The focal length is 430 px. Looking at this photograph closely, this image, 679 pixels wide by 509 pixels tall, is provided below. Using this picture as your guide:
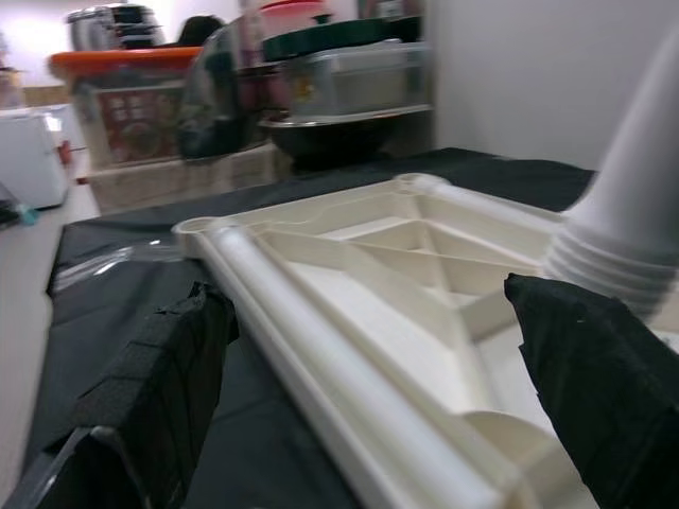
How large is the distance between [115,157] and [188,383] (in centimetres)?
122.7

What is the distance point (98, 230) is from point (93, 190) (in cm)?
53.2

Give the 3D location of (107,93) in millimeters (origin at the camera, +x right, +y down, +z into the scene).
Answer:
(-600, -397, 1070)

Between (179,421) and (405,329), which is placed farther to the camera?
(405,329)

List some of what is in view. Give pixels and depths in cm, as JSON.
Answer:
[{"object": "white tube", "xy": [319, 339], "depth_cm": 29.3}]

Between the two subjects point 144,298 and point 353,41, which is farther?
point 353,41

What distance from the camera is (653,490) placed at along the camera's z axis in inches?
2.48

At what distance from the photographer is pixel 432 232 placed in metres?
0.474

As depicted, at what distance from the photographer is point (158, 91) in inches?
43.83

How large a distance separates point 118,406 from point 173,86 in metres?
1.233

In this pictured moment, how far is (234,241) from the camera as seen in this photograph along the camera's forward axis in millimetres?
456

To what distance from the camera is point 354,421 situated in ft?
0.745

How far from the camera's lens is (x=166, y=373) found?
70mm

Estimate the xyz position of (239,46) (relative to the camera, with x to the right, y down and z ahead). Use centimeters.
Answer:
(-30.9, -59.0, 122.5)

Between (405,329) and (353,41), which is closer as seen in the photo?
(405,329)

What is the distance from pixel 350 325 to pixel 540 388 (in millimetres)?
226

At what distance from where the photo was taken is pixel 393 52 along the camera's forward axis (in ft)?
3.110

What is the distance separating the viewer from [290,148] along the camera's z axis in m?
1.040
